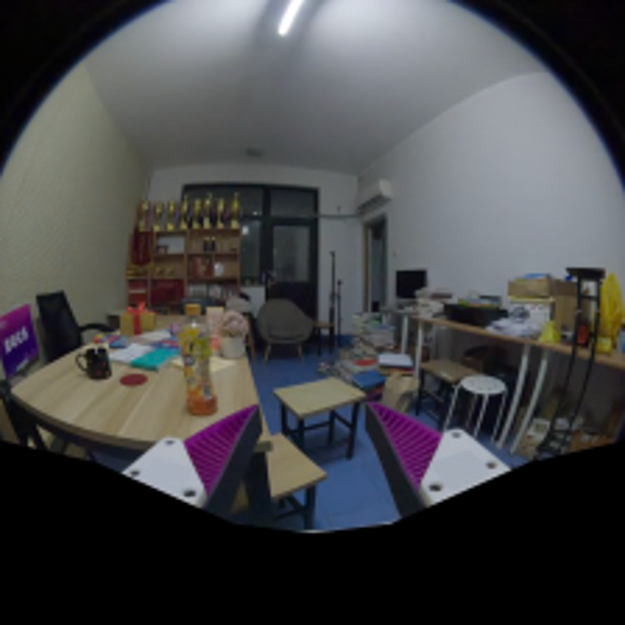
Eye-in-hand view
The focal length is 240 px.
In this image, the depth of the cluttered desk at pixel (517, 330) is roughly 3 ft.
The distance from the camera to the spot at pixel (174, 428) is 1 ft.
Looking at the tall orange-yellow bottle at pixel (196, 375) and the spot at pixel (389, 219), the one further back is the spot at pixel (389, 219).
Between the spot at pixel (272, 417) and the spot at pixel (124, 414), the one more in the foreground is the spot at pixel (124, 414).
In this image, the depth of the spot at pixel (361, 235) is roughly 14 ft.
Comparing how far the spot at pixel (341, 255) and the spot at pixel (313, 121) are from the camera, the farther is the spot at pixel (341, 255).
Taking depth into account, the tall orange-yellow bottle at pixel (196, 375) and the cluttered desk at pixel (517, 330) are 5 ft apart.
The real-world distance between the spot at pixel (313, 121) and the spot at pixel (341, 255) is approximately 8 ft.
